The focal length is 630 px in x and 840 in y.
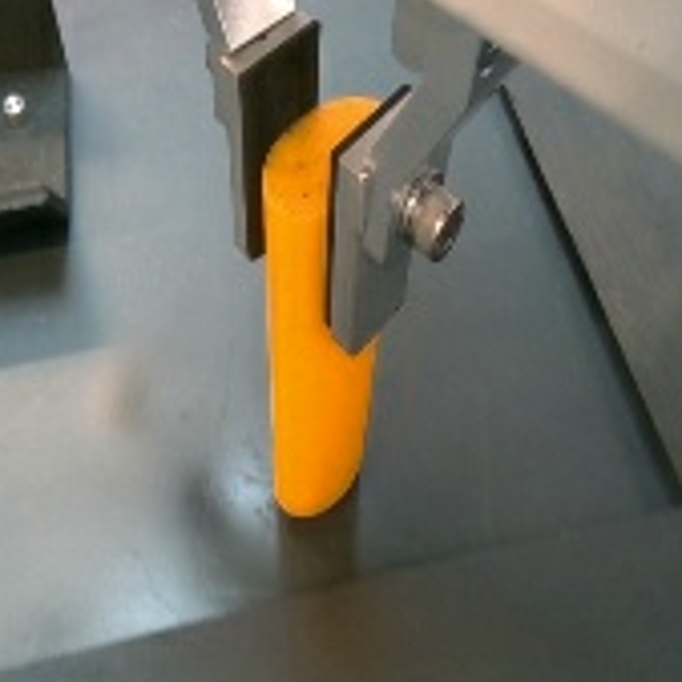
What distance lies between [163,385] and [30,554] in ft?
0.21

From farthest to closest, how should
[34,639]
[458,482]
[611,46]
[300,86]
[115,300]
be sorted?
[115,300] > [458,482] > [34,639] > [300,86] > [611,46]

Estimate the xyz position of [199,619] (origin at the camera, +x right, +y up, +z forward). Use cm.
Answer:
(-4.5, -6.6, 19.4)

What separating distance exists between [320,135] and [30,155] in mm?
182

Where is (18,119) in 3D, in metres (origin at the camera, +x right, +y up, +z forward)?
(-0.148, 0.076, 0.280)

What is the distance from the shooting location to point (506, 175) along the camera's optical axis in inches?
11.58

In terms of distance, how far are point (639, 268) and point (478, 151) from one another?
0.280 feet

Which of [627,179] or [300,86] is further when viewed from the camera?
[627,179]

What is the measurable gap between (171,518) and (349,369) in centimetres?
7.8

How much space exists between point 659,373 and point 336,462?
11.9 cm

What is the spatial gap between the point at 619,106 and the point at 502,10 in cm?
1.5

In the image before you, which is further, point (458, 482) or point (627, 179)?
point (627, 179)

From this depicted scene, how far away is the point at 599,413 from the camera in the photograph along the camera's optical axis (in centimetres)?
24.0

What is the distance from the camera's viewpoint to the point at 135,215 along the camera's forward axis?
0.27 m

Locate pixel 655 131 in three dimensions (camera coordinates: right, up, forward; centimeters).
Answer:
(3.2, 1.6, 6.8)

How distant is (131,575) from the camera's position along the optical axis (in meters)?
0.20

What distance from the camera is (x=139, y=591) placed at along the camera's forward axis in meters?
0.20

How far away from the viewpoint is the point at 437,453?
8.93 inches

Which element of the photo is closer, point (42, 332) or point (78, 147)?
point (42, 332)

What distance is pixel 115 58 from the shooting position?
316mm

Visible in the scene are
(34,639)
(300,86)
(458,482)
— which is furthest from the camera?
(458,482)

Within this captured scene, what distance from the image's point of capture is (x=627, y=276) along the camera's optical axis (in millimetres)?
249

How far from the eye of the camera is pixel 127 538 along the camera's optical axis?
0.667ft
